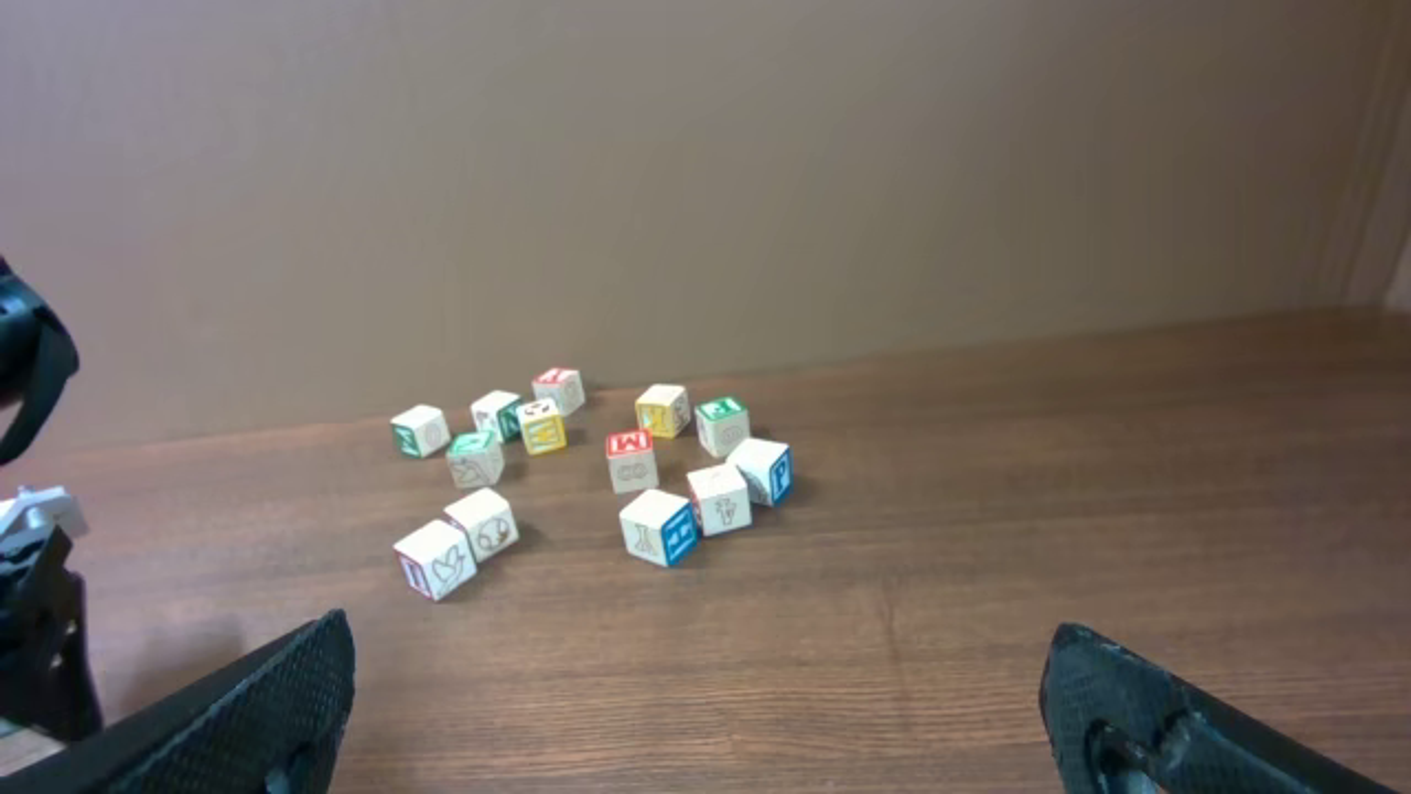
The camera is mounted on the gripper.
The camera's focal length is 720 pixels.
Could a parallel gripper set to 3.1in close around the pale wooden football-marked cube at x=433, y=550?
Yes
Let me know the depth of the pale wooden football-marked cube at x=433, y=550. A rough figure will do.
16in
